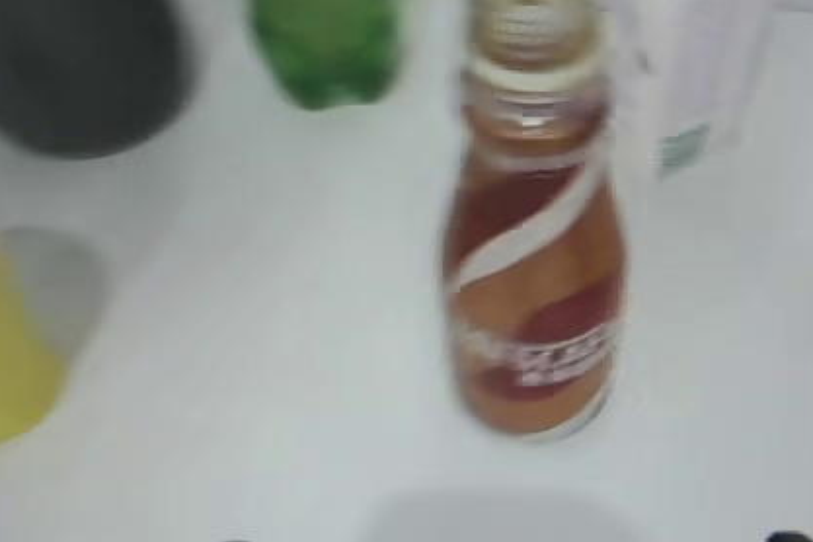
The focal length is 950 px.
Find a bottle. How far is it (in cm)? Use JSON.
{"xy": [533, 242], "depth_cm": 23.0}
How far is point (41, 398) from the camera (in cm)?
31.4
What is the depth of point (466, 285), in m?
0.248
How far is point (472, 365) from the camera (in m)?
0.279
